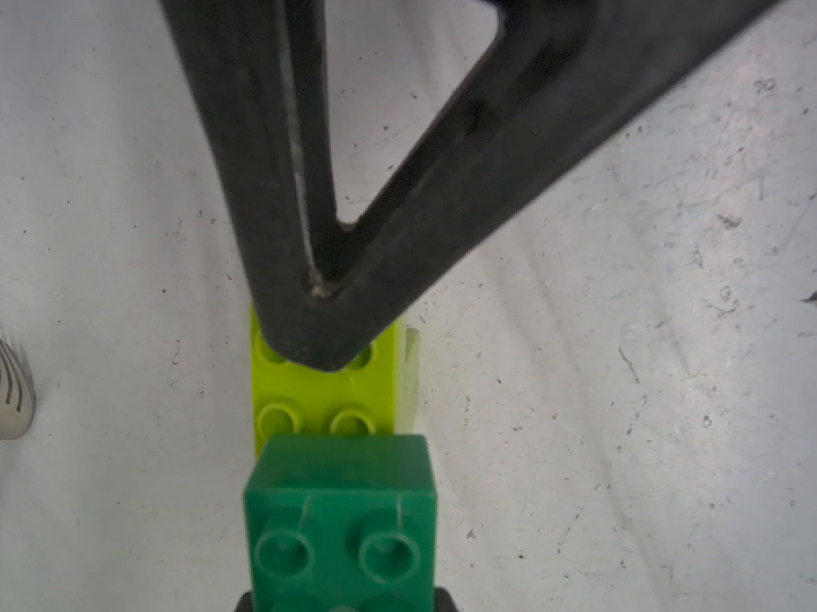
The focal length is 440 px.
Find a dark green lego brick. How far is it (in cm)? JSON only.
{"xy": [342, 497], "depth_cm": 6.8}
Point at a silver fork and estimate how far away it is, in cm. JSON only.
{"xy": [6, 412], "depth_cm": 19.5}
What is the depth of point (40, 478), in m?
0.200
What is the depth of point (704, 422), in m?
0.146
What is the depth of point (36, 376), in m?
0.189
